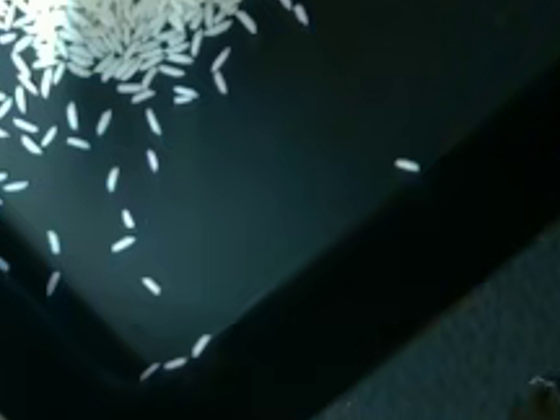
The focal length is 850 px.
| depth reading for the surface at <361, 333> | 210 mm. |
| the surface at <410, 164> range from camera | 227 mm. |
| the surface at <260, 257> camera range | 225 mm. |
| distance camera to the surface at <535, 60> | 226 mm. |
| spatial distance the surface at <260, 257> to the surface at <423, 343> | 51 mm. |
